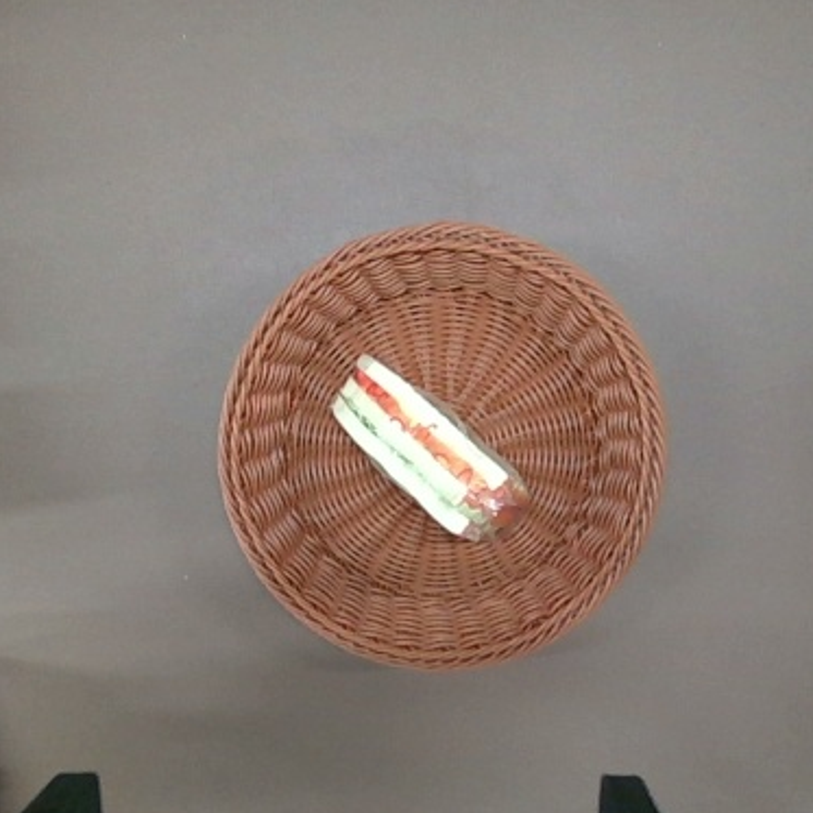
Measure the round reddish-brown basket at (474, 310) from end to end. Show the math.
Real size ≈ 29.1 cm
Edges: (285, 603), (600, 288)
Apparent size = √((600 − 285)² + (603 − 288)²) = 445 px
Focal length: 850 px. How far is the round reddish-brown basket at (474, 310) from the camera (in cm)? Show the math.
Distance from the camera = focal length × real size ÷ apparent size = 850 × 29.1 ÷ 445 = 55.6 cm
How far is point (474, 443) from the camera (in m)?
0.51
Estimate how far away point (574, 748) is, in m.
0.65
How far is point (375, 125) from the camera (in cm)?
57.2
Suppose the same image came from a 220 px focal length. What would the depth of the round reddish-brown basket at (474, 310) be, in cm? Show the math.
Distance from the camera = focal length × real size ÷ apparent size = 220 × 29.1 ÷ 445 = 14.4 cm
